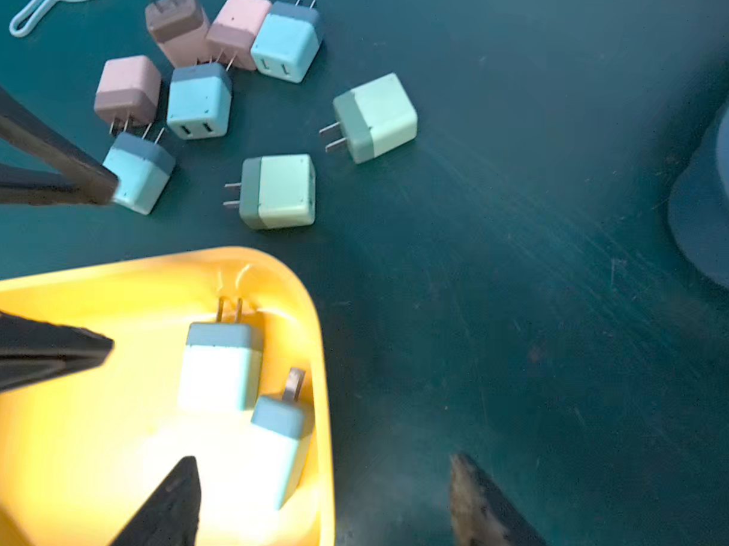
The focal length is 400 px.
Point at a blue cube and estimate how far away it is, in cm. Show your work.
Location: (202, 85)
Edges: (168, 101), (230, 101)
Size in the image = 230 - 168 = 62 px
True size ~ 4.5 cm
Depth = focal length * true size / size in the image = 400 * 4.5 / 62 = 29.0 cm
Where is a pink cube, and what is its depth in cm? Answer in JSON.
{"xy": [241, 15], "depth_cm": 31.3}
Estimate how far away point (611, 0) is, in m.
0.288
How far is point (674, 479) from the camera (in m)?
0.198
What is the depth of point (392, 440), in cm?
22.7
